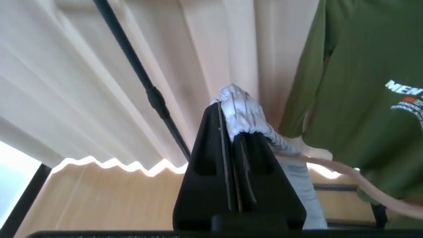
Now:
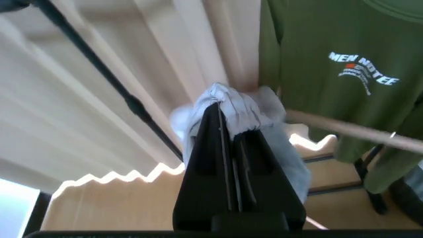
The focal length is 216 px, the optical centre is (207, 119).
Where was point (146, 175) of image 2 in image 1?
[148, 169]
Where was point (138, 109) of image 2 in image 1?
[158, 103]
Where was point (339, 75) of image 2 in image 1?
[391, 107]
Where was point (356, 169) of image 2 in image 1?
[373, 211]
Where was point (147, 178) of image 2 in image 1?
[149, 172]
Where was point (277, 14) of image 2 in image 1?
[333, 26]
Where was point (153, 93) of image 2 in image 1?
[174, 87]
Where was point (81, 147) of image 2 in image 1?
[90, 128]
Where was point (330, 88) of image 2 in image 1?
[375, 119]
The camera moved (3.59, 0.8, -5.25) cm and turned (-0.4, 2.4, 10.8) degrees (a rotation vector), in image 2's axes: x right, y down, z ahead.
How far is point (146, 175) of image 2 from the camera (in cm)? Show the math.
Same point in image 1: (148, 169)
Lens distortion: small
Without the rotation = (148, 169) rotated by (0.4, -2.4, -10.8) degrees = (149, 179)
Parallax in y = 179 − 175 = 4 px, too small to triangulate
Estimated depth ≈ 143.8 cm
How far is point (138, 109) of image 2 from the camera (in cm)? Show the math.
Same point in image 1: (158, 103)
Lens distortion: small
Without the rotation = (158, 103) rotated by (0.4, -2.4, -10.8) degrees = (146, 112)
Parallax in x = 146 − 138 = 8 px, too small to triangulate
Estimated depth ≈ 54.9 cm
